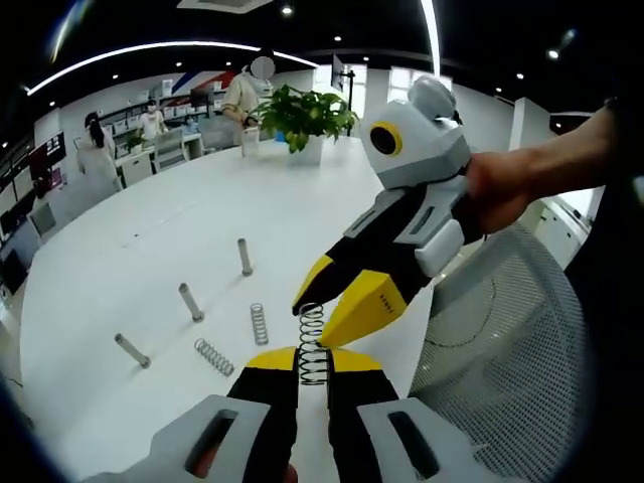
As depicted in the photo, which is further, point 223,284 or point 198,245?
point 198,245

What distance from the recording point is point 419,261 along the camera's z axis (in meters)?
0.102

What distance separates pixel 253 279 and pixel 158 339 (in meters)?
0.163

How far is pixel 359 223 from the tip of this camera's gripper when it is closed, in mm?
101

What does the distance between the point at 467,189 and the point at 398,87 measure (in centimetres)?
584.2

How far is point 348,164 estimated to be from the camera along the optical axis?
860 millimetres

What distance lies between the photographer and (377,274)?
10.9 cm

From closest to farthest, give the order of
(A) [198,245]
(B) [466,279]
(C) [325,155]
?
(B) [466,279] → (A) [198,245] → (C) [325,155]

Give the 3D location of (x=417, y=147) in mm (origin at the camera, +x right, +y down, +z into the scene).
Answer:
(66, -68, 117)

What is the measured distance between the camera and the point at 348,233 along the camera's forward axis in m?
0.166

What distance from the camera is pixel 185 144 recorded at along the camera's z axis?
2378 mm

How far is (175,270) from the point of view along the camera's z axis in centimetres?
29.8

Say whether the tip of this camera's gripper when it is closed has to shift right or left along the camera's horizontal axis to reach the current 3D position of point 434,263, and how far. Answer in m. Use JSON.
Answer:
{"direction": "right", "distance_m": 0.058}

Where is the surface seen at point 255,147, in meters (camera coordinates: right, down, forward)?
(-0.287, -0.480, 0.873)

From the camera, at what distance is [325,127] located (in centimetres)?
69.3

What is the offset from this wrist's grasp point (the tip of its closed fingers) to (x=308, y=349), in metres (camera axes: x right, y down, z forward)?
(-0.009, 0.001, 0.003)

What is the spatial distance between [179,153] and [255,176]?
2.549 m

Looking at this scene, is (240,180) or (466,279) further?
(240,180)

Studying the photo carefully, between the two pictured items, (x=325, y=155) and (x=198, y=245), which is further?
(x=325, y=155)

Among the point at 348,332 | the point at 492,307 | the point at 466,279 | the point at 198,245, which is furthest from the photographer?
the point at 198,245

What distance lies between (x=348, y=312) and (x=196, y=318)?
0.214 m

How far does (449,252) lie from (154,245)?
1.565 ft

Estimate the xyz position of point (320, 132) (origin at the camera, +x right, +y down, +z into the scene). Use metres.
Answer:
(0.013, -0.445, 0.709)

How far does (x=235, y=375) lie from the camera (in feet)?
0.599

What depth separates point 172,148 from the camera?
2.126 metres

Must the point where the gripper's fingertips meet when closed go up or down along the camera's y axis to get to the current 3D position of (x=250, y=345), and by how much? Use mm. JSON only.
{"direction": "down", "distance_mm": 47}

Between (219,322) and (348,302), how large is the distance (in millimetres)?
194
